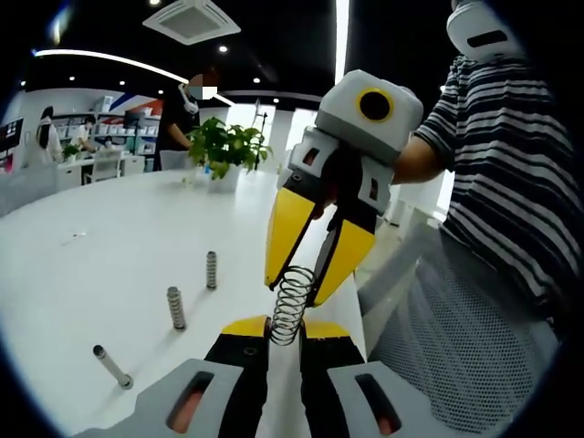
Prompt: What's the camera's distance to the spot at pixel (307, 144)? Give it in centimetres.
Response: Looks like 13.6 centimetres.

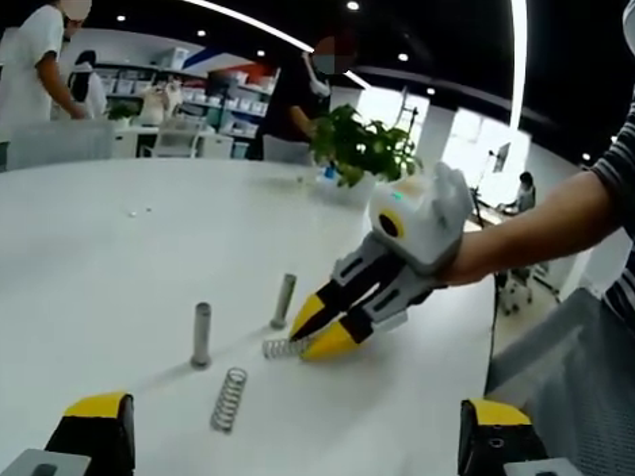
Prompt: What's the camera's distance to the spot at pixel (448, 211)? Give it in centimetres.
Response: Looks like 19.3 centimetres.

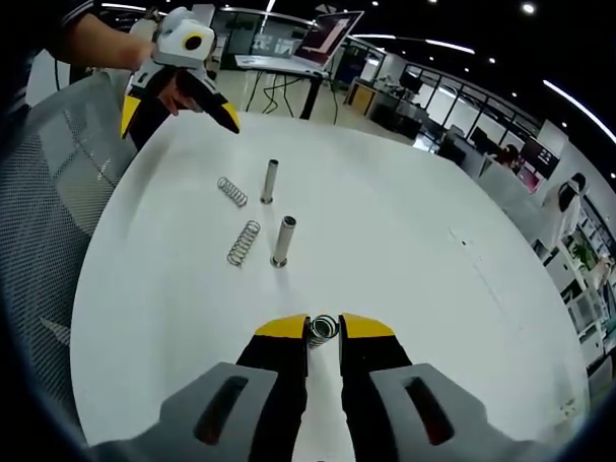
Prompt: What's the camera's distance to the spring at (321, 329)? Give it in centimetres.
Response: Looks like 12.3 centimetres.

